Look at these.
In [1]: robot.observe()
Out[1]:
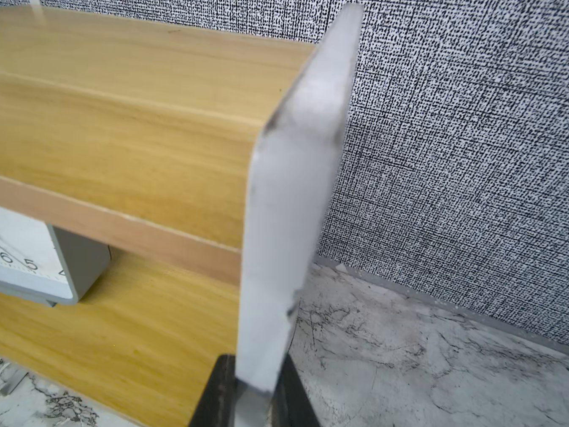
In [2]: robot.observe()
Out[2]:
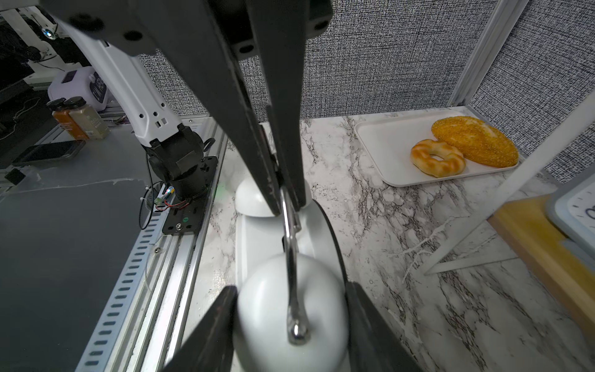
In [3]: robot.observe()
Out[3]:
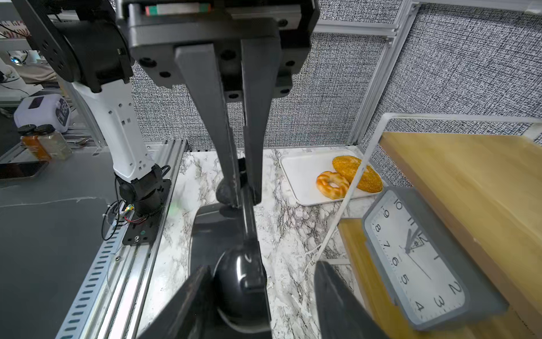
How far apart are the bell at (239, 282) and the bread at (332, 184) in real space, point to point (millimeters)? About 580 mm apart.
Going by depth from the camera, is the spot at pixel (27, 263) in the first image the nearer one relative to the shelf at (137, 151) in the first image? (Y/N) N
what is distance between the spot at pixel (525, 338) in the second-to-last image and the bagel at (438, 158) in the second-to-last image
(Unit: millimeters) About 313 mm, straight-line.
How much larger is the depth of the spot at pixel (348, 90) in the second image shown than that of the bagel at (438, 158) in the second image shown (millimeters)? Close to 203 mm.
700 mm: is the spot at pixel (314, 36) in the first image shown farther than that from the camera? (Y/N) N
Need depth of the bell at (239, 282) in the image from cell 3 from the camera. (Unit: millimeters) Depth: 90 mm.
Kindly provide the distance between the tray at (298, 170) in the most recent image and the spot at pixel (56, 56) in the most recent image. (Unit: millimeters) It comes to 619 mm.
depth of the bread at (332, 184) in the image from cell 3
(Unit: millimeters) Maybe 630 mm.
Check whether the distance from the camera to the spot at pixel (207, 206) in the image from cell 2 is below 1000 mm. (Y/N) Y
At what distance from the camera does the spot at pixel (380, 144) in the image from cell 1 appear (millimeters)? Roughly 413 mm.
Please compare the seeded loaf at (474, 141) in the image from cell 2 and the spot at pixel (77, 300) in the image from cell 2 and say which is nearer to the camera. That would be the spot at pixel (77, 300) in the image from cell 2.
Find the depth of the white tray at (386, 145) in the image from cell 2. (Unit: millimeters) About 536 mm from the camera.
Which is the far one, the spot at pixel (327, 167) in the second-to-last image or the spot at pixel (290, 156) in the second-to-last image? That would be the spot at pixel (327, 167) in the second-to-last image.
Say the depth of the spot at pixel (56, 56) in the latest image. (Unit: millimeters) About 239 mm from the camera.
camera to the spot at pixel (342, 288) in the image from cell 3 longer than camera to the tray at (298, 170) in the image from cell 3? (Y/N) N
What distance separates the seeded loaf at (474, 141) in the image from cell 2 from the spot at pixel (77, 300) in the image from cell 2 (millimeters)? Looks like 796 mm.
